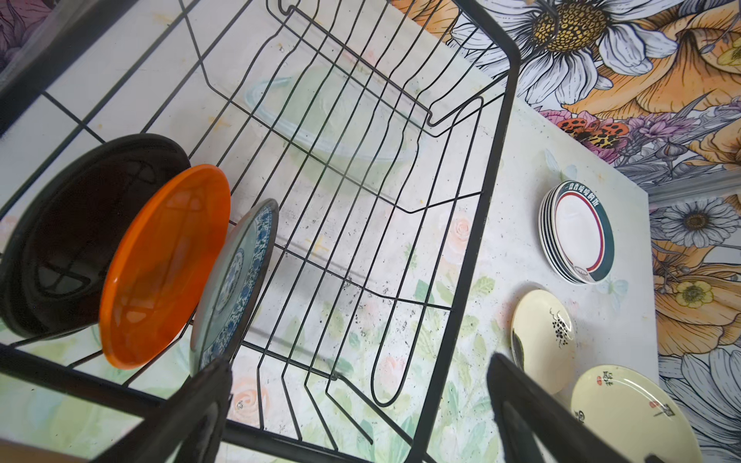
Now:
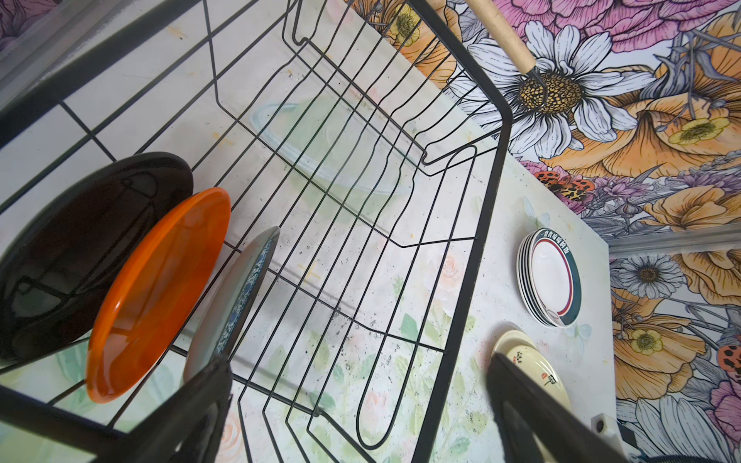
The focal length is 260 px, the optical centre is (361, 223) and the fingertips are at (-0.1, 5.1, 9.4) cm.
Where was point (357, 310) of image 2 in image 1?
[367, 278]
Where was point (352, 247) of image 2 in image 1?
[359, 217]
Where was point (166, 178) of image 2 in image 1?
[158, 161]
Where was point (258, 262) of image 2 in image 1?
[261, 239]
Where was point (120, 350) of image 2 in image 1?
[136, 324]
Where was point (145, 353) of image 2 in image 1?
[164, 327]
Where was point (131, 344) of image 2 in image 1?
[147, 319]
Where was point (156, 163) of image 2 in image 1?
[143, 145]
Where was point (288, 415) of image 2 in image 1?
[306, 380]
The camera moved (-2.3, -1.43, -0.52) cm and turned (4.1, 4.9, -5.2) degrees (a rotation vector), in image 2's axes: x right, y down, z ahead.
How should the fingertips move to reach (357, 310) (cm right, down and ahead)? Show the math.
In image 1: (367, 278)
Lens distortion: small
Corrected for the turn = (367, 278) rotated by (-4.1, -4.9, 5.2) degrees = (339, 297)
Shift in x = 339 − 357 = -18 px
Pixels from centre = 339 − 361 = -22 px
Depth = (focal length × move right − pixels from centre × move ahead) ÷ shift = (260 × (-2.3) − (-22) × (-0.52)) ÷ (-18) = (-598 − 11.44) ÷ (-18) = -609.44 ÷ (-18) = 33.9 cm
Right of the camera ≈ -0.5 cm
Down from the camera ≈ 10.5 cm
From the fingertips = (right, down, depth) − fingertips = (-0.5, 10.5, 33.9) − (-0.1, 5.1, 9.4) = (-0.4, 5.4, 24.5) cm
Would closing now pinch that exact spot? no
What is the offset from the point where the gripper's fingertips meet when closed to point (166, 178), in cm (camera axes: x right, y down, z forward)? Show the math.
In image 1: (158, 161)
Lens distortion: small
Corrected for the turn = (158, 161) rotated by (-4.1, -4.9, 5.2) degrees = (130, 156)
Shift in x = 130 − 166 = -36 px
Pixels from centre = 130 − 361 = -231 px
Depth = (focal length × move right − pixels from centre × move ahead) ÷ shift = (260 × (-2.3) − (-231) × (-0.52)) ÷ (-36) = (-598 − 120.12) ÷ (-36) = -718.12 ÷ (-36) = 19.9 cm
Right of the camera ≈ -14.9 cm
Down from the camera ≈ -3.2 cm
From the fingertips = (right, down, depth) − fingertips = (-14.9, -3.2, 19.9) − (-0.1, 5.1, 9.4) = (-14.8, -8.3, 10.5) cm
Would closing now pinch that exact spot? no
